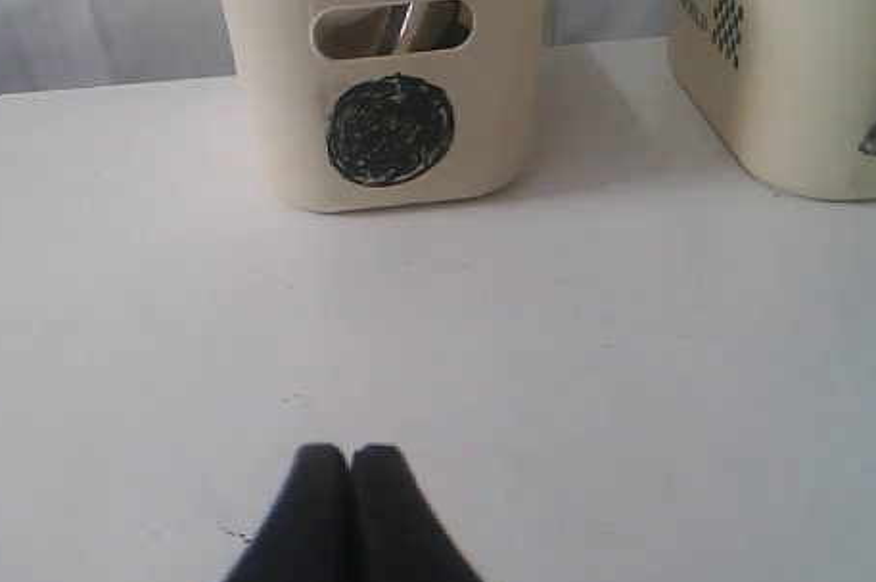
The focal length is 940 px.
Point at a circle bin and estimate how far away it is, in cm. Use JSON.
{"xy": [388, 75], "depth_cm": 46.9}
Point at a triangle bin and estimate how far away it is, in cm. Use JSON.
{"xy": [819, 18], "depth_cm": 43.5}
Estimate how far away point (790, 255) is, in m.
0.456
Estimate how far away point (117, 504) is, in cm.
35.6
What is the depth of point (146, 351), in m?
0.435
